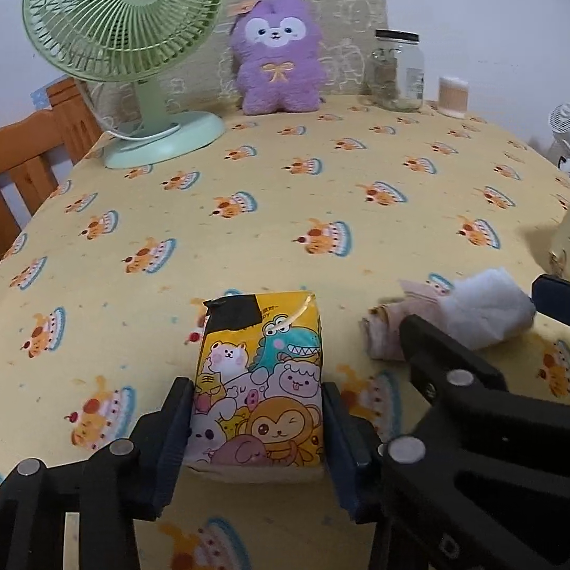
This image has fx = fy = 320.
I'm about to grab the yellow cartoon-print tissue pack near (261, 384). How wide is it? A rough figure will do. Maybe 5 centimeters.
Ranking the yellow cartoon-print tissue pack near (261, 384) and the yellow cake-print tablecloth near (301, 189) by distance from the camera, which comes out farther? That's the yellow cake-print tablecloth.
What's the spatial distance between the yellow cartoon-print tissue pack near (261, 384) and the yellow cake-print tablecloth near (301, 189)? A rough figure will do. Just about 19 centimeters.
